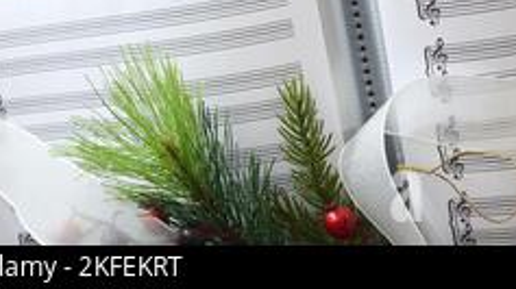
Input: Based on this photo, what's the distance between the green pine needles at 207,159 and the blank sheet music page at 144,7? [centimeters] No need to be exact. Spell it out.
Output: Twelve centimetres.
